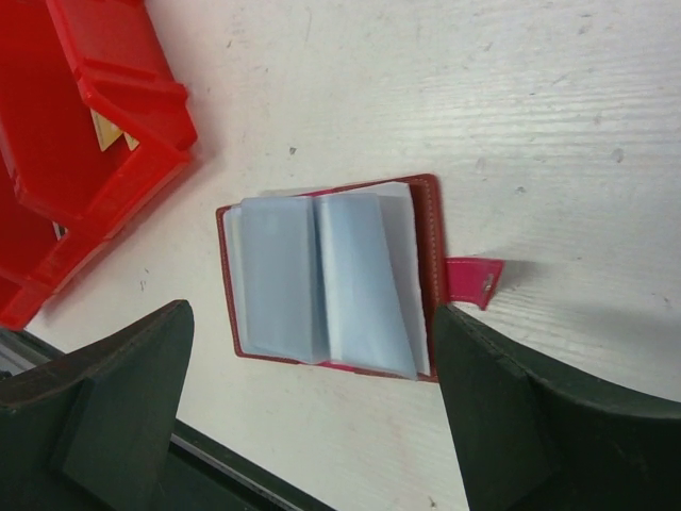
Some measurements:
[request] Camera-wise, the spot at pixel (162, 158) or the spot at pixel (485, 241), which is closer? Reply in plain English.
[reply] That would be the spot at pixel (485, 241).
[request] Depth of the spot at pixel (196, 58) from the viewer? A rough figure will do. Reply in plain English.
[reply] 0.31 m, roughly.
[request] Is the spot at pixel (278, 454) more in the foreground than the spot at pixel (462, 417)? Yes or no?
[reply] no
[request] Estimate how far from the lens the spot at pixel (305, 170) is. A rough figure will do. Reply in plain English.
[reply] Depth: 0.27 m.
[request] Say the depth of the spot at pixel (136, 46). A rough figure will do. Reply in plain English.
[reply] It's roughly 0.30 m from the lens.
